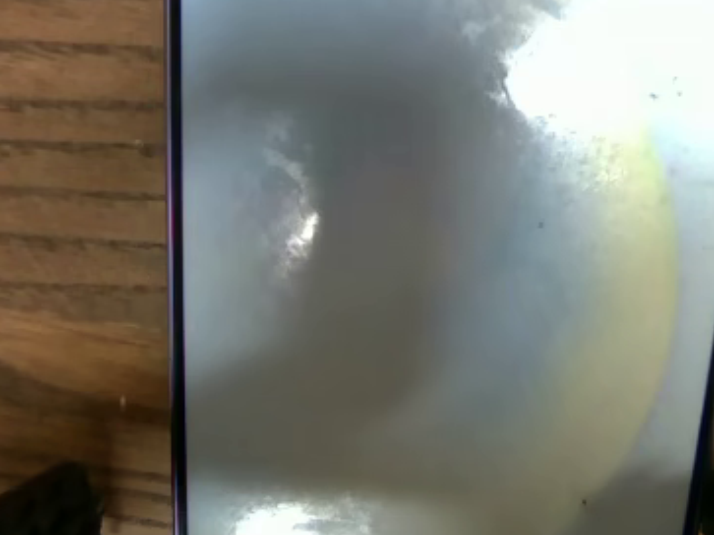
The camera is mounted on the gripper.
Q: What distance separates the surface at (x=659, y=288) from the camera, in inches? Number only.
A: 3.5
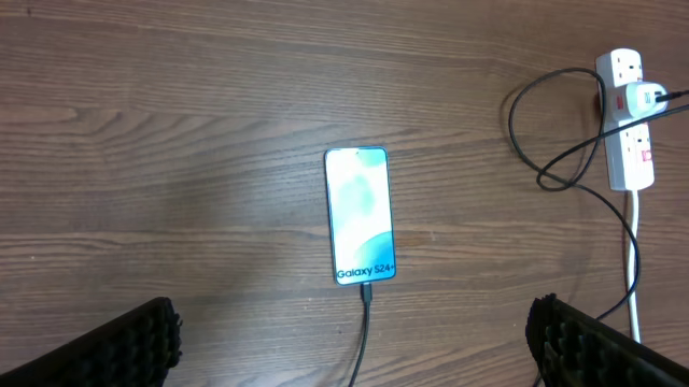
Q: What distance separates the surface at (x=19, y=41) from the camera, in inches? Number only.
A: 13.1
